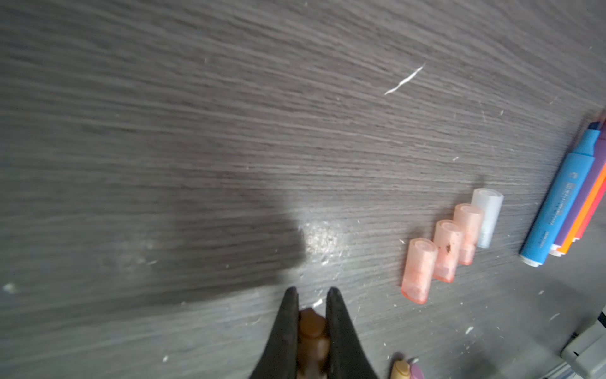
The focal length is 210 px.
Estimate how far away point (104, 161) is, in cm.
6.6
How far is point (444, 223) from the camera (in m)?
0.136
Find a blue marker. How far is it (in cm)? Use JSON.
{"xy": [550, 211], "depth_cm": 18.5}
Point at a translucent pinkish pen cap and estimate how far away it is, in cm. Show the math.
Location: (421, 255)
Edge pixels: (411, 300), (425, 238)
Apparent size = √((425 - 411)² + (300 - 238)²) = 64 px
True size ≈ 3.8 cm
Distance from the camera = focal length · true size / apparent size = 210 · 3.8 / 64 = 12.5 cm
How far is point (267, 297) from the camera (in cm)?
10.4
